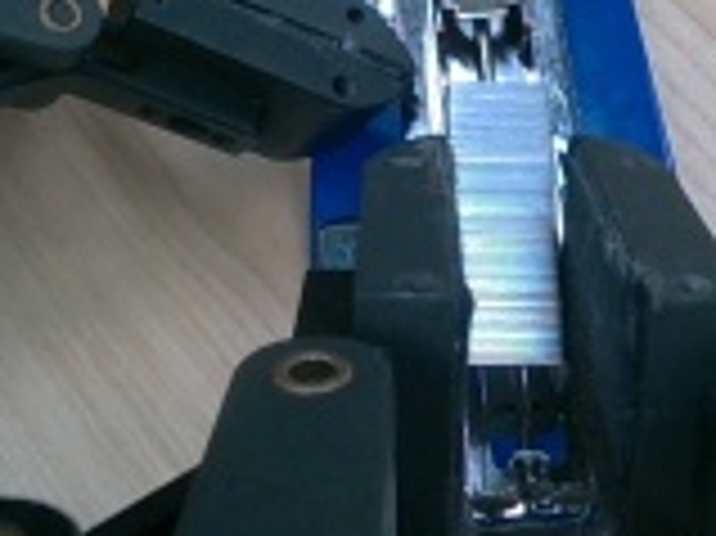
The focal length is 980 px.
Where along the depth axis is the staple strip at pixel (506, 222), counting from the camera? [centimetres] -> ~9.5 cm
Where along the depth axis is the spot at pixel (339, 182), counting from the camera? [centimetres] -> ~14.7 cm
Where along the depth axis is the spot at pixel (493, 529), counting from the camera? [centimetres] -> ~11.0 cm
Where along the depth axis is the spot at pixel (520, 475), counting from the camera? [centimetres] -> ~10.4 cm
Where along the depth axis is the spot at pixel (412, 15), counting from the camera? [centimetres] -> ~14.3 cm
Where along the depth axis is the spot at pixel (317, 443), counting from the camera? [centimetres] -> ~6.3 cm
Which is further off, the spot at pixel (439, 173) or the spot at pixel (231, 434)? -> the spot at pixel (439, 173)
